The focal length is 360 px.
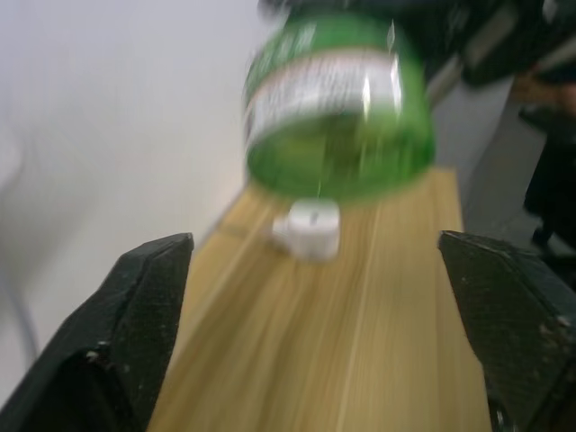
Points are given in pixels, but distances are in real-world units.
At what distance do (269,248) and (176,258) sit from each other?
32.4 centimetres

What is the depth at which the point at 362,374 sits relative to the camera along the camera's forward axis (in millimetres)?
283

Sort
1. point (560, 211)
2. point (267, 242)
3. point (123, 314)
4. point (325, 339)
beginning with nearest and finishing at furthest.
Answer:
point (123, 314) < point (325, 339) < point (267, 242) < point (560, 211)

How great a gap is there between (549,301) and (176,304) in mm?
78

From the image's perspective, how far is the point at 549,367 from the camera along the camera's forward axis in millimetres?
61

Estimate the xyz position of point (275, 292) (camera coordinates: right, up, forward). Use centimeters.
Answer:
(-1.2, -7.9, 35.8)

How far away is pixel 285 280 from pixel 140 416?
12.13 inches

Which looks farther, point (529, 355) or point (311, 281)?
point (311, 281)

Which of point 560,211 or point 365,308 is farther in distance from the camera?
point 560,211

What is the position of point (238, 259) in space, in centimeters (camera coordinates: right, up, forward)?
(-5.6, -5.0, 40.1)

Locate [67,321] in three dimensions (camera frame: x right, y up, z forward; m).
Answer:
(-0.039, -0.019, 0.062)

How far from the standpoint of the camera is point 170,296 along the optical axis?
83mm

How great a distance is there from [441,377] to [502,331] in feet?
0.79

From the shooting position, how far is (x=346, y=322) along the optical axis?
324mm

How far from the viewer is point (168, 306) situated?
0.08 m

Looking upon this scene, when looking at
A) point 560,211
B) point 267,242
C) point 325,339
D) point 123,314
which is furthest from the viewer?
point 560,211

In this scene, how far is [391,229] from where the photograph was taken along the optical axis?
43.1 centimetres

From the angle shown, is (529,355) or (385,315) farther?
(385,315)

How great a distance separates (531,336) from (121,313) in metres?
0.07

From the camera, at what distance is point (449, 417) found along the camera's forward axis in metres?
0.25

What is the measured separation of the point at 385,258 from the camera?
1.280ft

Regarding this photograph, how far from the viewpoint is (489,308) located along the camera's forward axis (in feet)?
0.26

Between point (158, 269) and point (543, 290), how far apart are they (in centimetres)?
7.6
